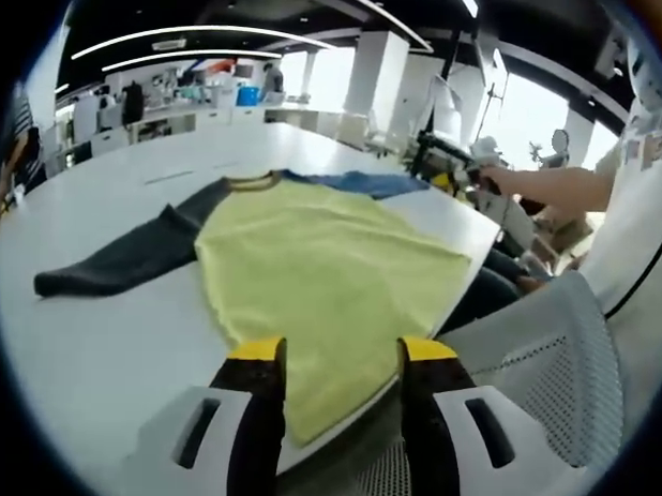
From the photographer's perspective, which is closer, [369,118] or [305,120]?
[305,120]

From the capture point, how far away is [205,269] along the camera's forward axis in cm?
23.0

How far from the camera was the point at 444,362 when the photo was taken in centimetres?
8.3

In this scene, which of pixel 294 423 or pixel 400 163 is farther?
pixel 400 163

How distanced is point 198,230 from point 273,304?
0.542 feet

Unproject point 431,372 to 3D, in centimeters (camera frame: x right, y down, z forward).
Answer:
(4.1, 5.2, 7.8)

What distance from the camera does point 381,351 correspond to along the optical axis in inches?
7.76

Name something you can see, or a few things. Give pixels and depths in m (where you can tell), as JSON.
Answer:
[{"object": "dark grey sleeve", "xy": [117, 259]}, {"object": "blue sleeve", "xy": [363, 184], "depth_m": 0.518}, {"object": "white table", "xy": [84, 345]}, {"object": "grey mesh chair", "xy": [544, 367]}]

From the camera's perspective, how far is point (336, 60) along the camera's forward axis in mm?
3926

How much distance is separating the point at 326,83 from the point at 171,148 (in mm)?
5026

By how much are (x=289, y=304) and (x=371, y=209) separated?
25.8 centimetres

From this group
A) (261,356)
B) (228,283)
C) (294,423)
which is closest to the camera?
(261,356)

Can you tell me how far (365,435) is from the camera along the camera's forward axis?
0.438ft

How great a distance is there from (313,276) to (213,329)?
12.6cm

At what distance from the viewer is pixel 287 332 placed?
198mm

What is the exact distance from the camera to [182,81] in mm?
3476

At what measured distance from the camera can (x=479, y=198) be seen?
5.752 ft

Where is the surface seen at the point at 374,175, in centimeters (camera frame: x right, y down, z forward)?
(11.9, -20.2, 60.2)
